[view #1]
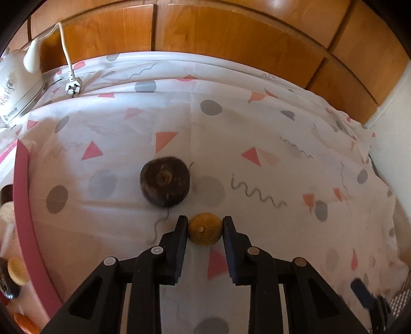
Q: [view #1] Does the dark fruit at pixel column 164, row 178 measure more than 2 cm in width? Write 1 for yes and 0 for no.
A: 1
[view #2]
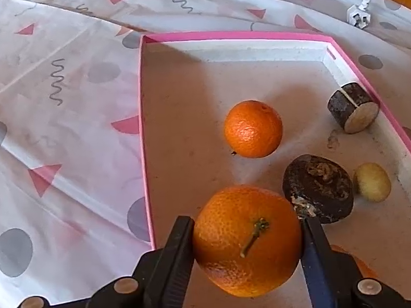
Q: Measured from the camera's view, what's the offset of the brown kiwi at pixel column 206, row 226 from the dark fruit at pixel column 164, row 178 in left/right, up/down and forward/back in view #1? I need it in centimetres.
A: Right: 3.1 cm, down: 3.4 cm, back: 1.1 cm
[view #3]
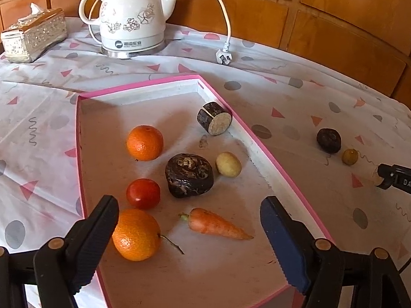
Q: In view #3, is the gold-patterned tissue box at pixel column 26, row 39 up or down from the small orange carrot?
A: Up
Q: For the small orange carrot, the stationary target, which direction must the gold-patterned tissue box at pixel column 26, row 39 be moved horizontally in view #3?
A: Right
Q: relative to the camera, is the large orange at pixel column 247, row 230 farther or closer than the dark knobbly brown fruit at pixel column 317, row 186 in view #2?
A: Closer
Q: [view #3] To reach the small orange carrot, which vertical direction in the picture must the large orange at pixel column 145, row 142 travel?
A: Down
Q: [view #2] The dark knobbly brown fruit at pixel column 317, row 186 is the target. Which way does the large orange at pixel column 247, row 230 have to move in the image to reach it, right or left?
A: Right
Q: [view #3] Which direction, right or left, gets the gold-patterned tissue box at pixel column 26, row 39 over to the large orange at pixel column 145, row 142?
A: Right
